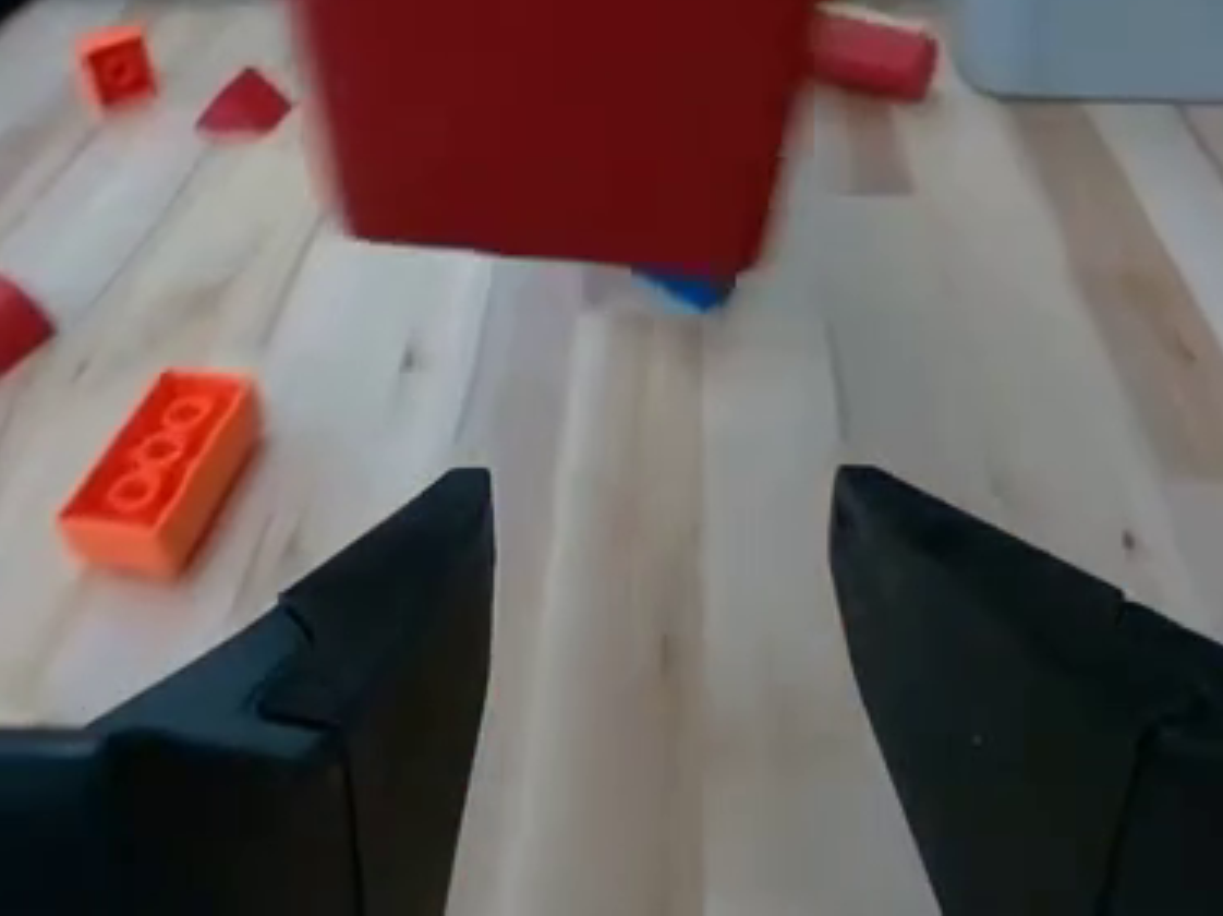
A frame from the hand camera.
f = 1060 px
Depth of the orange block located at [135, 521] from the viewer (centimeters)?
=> It's 29.8 centimeters away.
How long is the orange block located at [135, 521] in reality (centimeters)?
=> 6.9 centimeters or so.
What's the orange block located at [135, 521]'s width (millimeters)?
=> Somewhere near 38 millimeters.
